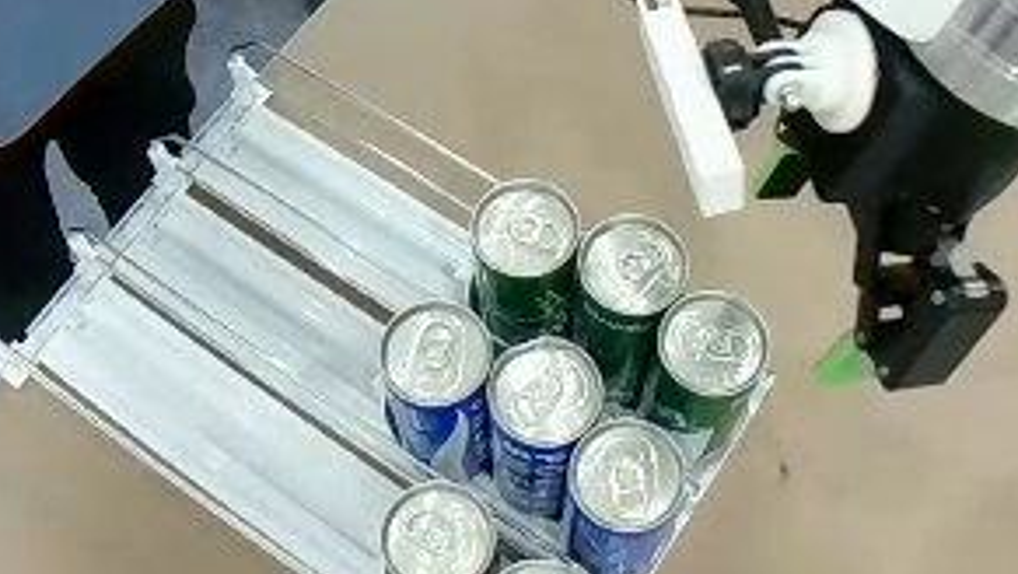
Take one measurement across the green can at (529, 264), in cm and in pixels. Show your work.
Actual span: about 4.7 cm
Edges: (474, 264), (575, 264)
Span in the image = 575 - 474 = 101 px
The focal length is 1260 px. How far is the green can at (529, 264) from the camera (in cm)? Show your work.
Distance from the camera = focal length * actual span / span in the image = 1260 * 4.7 / 101 = 58.6 cm
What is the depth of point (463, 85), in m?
0.79
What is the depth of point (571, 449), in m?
0.55
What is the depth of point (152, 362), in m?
0.70
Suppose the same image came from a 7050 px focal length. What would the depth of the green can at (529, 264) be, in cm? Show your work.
Distance from the camera = focal length * actual span / span in the image = 7050 * 4.7 / 101 = 328.1 cm
